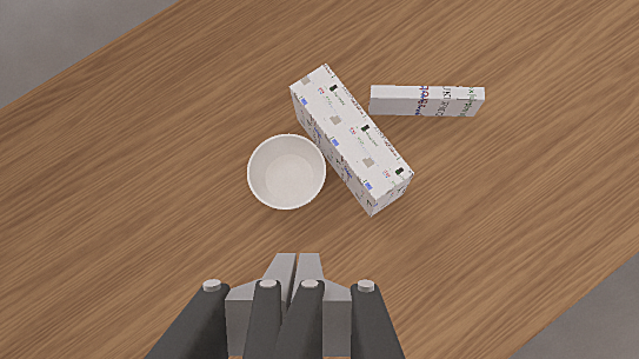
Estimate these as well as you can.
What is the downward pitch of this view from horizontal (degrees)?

approx. 72 deg

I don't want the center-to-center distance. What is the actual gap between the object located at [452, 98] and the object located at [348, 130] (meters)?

approx. 0.031 m

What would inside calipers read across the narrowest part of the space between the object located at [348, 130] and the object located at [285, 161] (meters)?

approx. 0.006 m

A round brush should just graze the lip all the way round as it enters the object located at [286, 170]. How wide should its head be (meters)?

approx. 0.091 m

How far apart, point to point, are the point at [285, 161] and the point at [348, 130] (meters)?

approx. 0.111 m

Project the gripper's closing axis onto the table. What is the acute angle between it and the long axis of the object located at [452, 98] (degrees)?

approx. 2 deg

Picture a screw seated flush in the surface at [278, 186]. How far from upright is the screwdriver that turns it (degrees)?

approx. 0 deg

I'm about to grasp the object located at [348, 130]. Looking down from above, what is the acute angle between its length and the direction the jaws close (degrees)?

approx. 55 deg

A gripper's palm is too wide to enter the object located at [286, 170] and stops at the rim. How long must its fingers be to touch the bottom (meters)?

approx. 0.025 m

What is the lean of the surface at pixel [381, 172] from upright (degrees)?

approx. 90 deg

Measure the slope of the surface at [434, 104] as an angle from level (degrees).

approx. 88 deg

